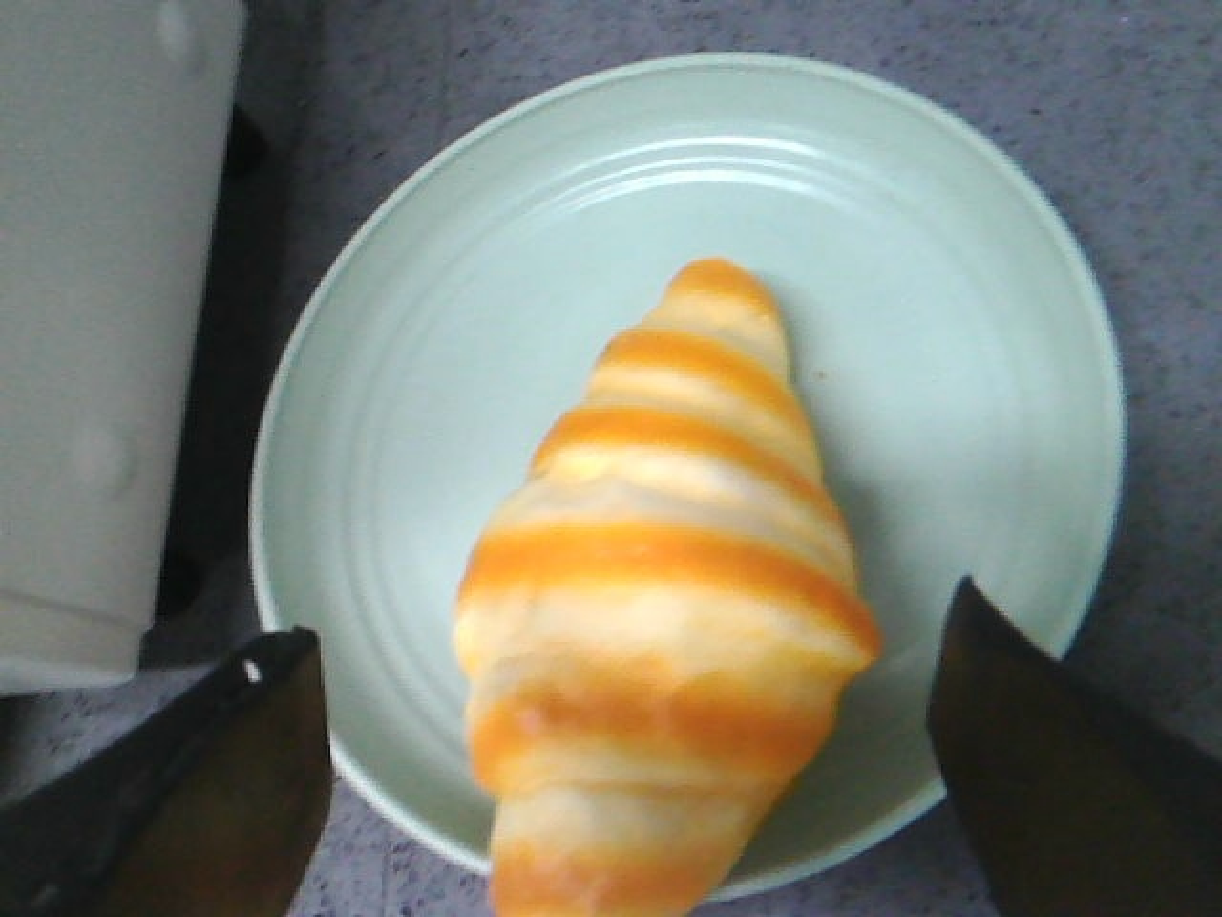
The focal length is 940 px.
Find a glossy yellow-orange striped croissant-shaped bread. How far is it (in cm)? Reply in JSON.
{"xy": [659, 612], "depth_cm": 16.1}
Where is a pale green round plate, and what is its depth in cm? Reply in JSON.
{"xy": [957, 268], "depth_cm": 22.4}
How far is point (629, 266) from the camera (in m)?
0.26
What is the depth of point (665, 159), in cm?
25.6
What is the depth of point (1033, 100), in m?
0.25
